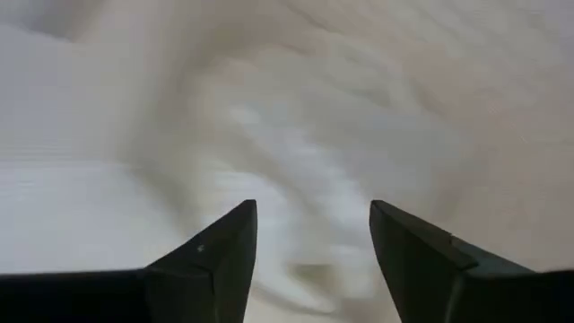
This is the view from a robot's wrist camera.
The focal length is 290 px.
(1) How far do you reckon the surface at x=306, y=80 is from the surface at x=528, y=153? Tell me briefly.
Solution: Close to 239 millimetres.
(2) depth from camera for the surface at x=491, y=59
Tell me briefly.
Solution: Roughly 292 millimetres from the viewpoint.
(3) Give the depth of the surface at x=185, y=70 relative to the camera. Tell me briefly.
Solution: 324 millimetres or so.
